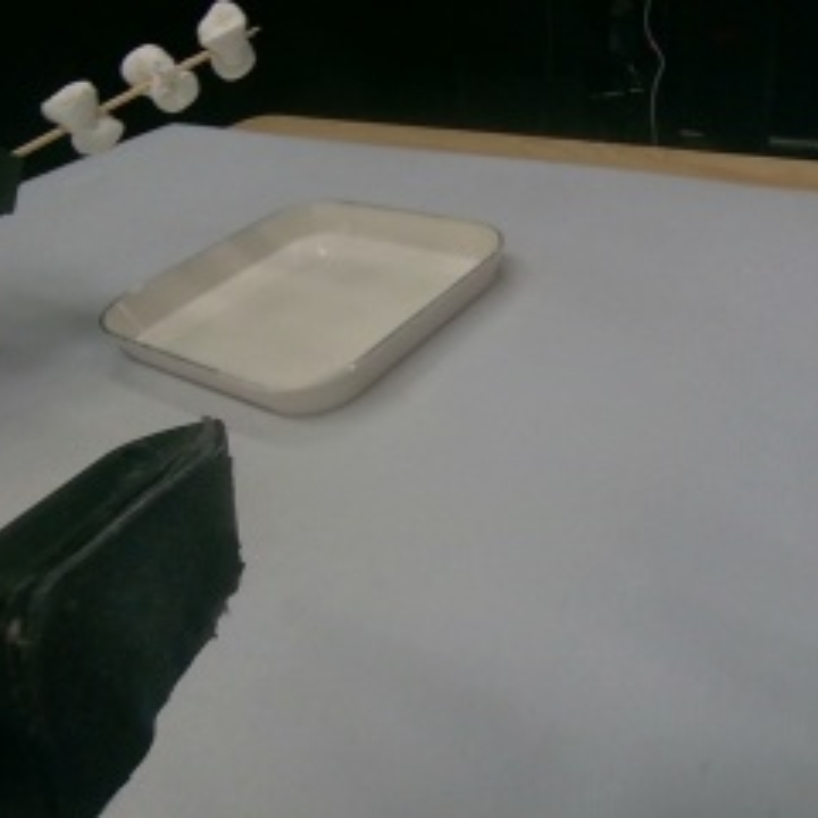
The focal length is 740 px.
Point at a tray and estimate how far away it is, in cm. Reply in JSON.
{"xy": [288, 315], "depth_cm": 35.2}
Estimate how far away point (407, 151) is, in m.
0.535
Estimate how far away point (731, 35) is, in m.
1.657
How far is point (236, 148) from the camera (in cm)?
58.5
